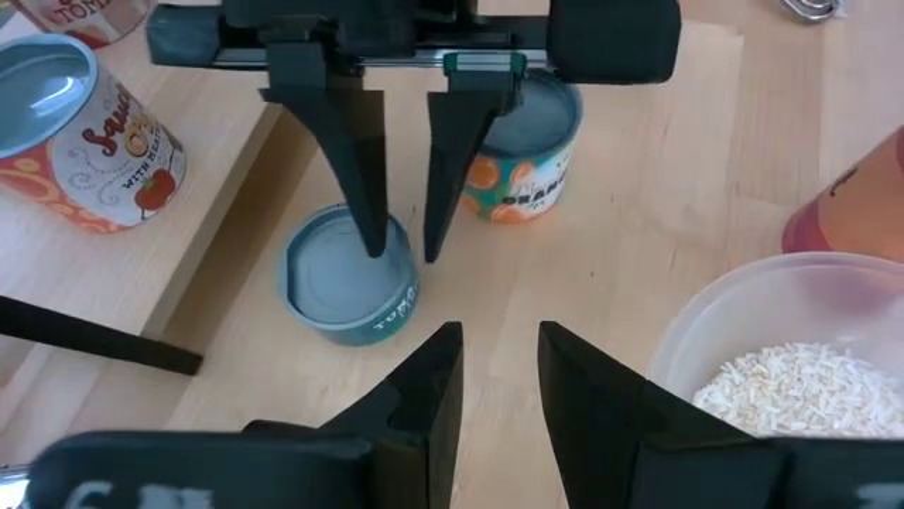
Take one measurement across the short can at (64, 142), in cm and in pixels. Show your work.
Real span ≈ 5.6 cm
Edges: (17, 188), (123, 86)
Apparent span = √((123 - 17)² + (188 - 86)²) = 147 px
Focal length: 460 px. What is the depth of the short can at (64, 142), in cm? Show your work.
Distance = focal length × real span / apparent span = 460 × 5.6 / 147 = 17.5 cm
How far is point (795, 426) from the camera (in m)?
0.189
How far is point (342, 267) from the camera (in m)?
0.216
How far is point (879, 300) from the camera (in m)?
0.185
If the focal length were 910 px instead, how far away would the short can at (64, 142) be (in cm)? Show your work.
Distance = focal length × real span / apparent span = 910 × 5.6 / 147 = 34.7 cm
